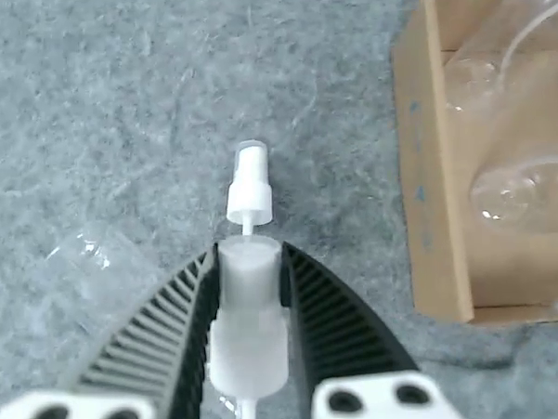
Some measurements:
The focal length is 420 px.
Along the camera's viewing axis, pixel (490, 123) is 25 centimeters out.
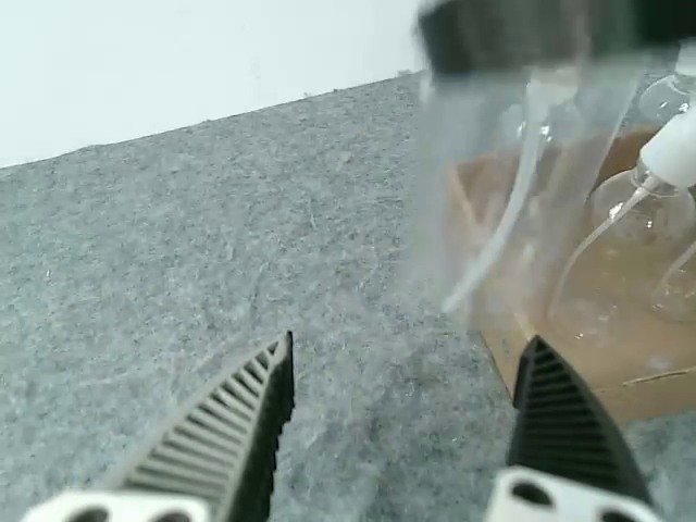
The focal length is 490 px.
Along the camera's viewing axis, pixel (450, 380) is 26 centimeters out.
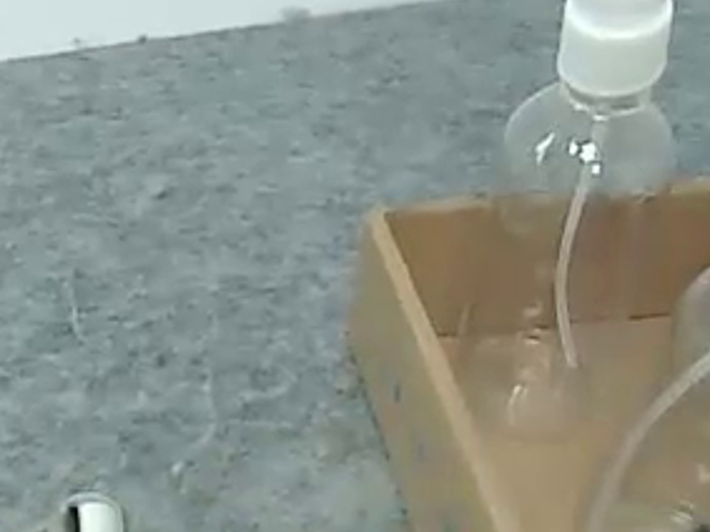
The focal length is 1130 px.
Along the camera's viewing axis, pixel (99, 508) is 29 centimeters out.
